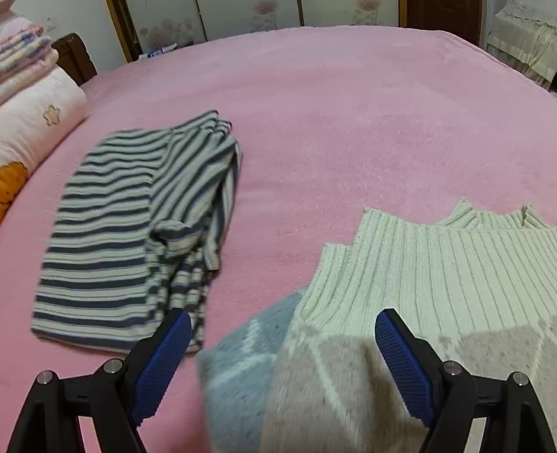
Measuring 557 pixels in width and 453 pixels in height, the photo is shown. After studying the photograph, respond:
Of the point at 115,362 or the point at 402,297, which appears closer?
the point at 115,362

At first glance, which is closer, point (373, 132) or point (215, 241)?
point (215, 241)

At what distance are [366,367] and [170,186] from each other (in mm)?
229

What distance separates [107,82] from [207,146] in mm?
1213

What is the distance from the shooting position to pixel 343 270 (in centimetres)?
17.3

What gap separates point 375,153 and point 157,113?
443 mm

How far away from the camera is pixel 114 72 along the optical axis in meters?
1.086

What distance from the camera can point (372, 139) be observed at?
0.297 m

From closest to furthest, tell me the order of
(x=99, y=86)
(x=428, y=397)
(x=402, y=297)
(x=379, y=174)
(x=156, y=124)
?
1. (x=428, y=397)
2. (x=402, y=297)
3. (x=379, y=174)
4. (x=156, y=124)
5. (x=99, y=86)

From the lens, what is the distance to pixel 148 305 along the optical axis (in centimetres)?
15.7

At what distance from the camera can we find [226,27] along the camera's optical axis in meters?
1.499

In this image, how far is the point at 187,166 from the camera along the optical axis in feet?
0.860

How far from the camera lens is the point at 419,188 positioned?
23.5 cm

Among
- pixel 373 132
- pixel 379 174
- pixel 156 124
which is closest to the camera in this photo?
pixel 379 174

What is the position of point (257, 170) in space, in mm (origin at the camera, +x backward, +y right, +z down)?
(-291, -23, -62)

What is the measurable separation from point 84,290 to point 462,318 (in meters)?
0.302

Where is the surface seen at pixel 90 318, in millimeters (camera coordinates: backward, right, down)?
(-180, -165, 77)

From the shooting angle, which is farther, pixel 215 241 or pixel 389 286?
pixel 215 241

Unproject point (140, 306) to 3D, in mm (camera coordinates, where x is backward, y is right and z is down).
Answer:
(-174, -103, 59)

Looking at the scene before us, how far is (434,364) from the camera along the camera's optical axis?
0.068 meters

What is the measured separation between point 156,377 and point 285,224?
17.6 centimetres

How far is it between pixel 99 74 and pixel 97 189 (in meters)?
1.482

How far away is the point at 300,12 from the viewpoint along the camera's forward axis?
4.569ft
